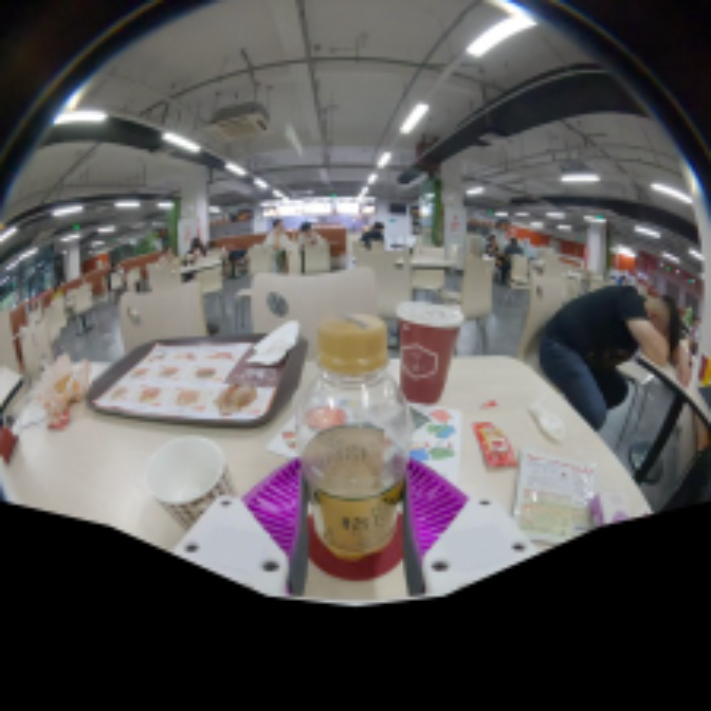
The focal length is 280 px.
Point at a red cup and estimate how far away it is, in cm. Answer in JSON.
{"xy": [430, 344], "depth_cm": 32.9}
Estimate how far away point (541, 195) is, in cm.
561.8
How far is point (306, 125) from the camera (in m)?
3.94
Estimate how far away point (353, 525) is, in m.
0.12
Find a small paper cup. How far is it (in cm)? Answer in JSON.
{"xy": [188, 477], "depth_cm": 20.6}
